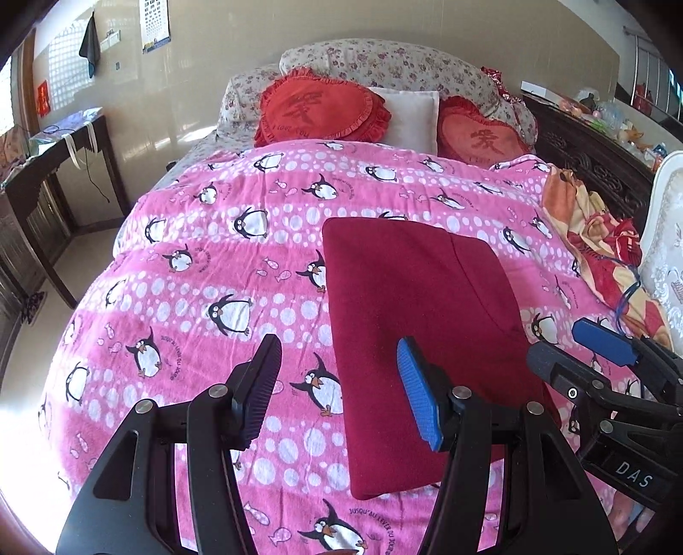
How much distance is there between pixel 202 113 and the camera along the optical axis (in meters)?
1.030

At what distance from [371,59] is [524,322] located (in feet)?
3.149

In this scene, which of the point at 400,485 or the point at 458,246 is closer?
the point at 400,485

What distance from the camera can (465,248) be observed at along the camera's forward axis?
24.1cm

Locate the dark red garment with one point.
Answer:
(427, 333)

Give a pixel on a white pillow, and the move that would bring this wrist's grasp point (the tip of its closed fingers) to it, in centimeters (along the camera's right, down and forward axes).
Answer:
(410, 115), offset (23.3, -56.3, 58.0)

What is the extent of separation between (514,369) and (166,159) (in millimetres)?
1722

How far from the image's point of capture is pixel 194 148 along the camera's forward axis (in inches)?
30.75

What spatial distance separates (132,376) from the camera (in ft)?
0.658

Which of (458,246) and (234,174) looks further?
(234,174)

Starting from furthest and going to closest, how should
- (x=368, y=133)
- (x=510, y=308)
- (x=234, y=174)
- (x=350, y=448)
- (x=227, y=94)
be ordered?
(x=227, y=94), (x=368, y=133), (x=234, y=174), (x=510, y=308), (x=350, y=448)

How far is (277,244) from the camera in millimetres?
336

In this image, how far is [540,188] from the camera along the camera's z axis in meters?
0.468

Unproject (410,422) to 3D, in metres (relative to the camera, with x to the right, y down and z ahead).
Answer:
(0.048, 0.095, 0.151)

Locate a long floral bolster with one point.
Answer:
[384, 64]

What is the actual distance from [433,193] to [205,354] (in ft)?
1.232

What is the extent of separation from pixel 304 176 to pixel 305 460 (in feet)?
1.211

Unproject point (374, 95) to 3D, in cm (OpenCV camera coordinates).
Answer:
(10.9, -54.7, 64.2)

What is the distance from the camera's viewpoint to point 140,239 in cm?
36.4

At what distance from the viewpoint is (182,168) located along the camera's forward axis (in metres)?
0.646

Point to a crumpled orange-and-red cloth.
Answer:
(597,239)

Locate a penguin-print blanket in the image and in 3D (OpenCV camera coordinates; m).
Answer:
(205, 256), at (-0.177, -0.030, 0.319)
